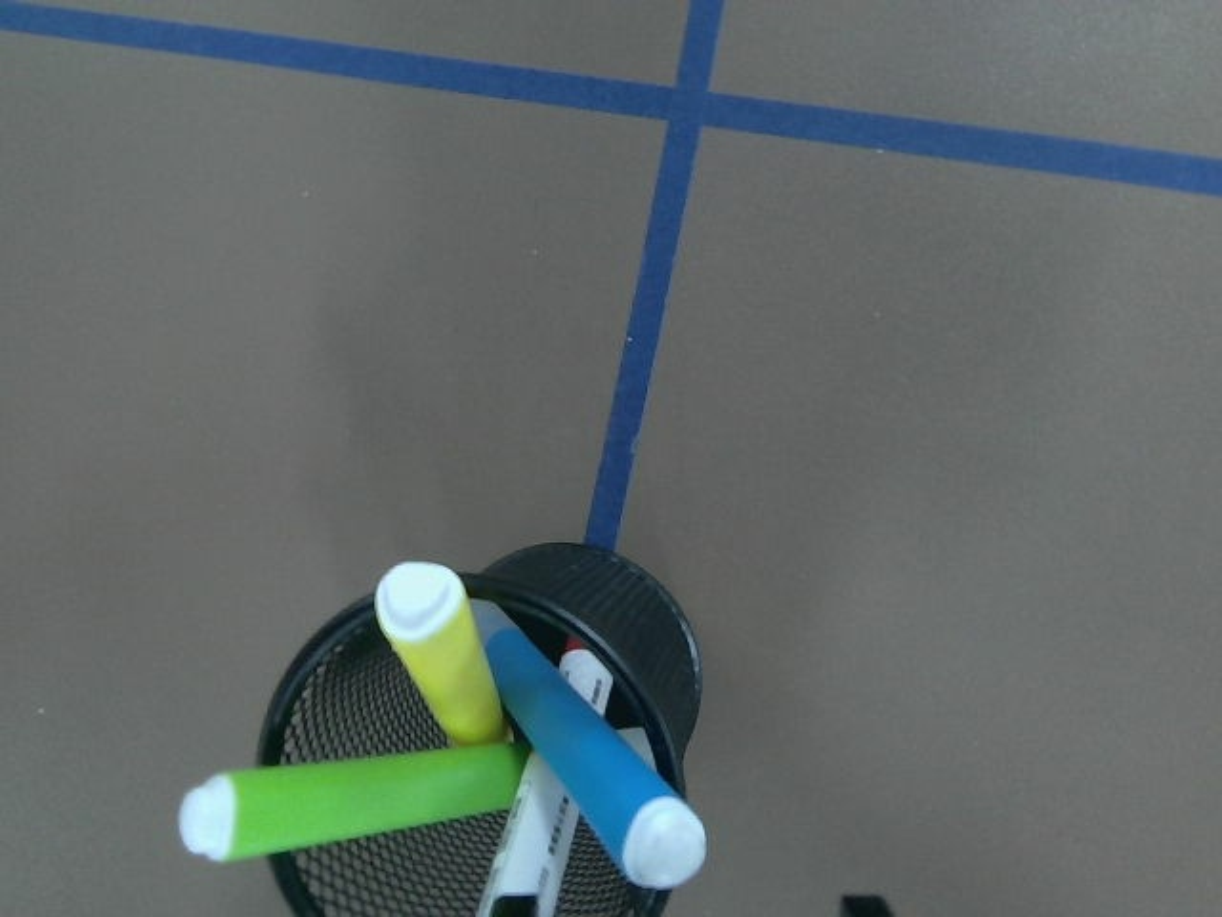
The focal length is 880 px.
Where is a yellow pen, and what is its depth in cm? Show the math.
Location: (426, 621)
Edges: (406, 666), (483, 642)
Apparent size = sqrt((483 - 406)**2 + (666 - 642)**2) = 81 px
True size ~ 1.5 cm
Depth = focal length * true size / apparent size = 880 * 1.5 / 81 = 16.3 cm
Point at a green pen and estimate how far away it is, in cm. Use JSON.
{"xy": [291, 807], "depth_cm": 15.6}
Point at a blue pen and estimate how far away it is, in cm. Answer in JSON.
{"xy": [652, 831], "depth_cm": 14.9}
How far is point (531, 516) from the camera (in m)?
0.274
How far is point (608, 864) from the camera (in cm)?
20.8
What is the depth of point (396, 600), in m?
0.157
